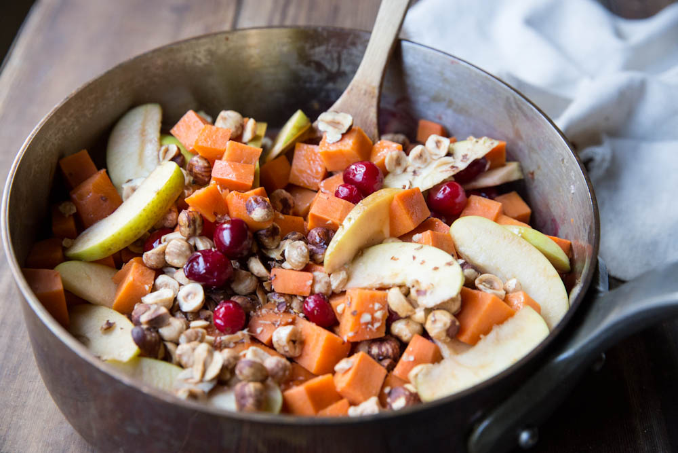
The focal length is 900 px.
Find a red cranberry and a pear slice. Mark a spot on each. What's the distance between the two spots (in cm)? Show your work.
Red cranberry: at (209, 267), depth ~ 39.2 cm
Pear slice: at (483, 356), depth ~ 36.7 cm
Difference in the image plane ~ 12.1 cm
Depth difference = 39.2 - 36.7 = 2.5 cm
Distance = sqrt(difference in the image plane**2 + depth difference**2) = sqrt(12.1**2 + 2.5**2) = 12.4 cm
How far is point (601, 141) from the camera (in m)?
0.523
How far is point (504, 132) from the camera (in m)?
0.473
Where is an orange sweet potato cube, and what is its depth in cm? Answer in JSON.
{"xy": [311, 396], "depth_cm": 36.3}
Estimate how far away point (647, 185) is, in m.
0.507
